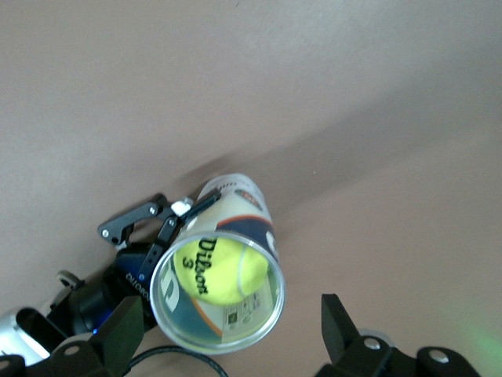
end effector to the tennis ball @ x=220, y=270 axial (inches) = 1.4
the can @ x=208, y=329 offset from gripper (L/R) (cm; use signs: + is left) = 2.0
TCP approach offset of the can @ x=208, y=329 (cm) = 4.4
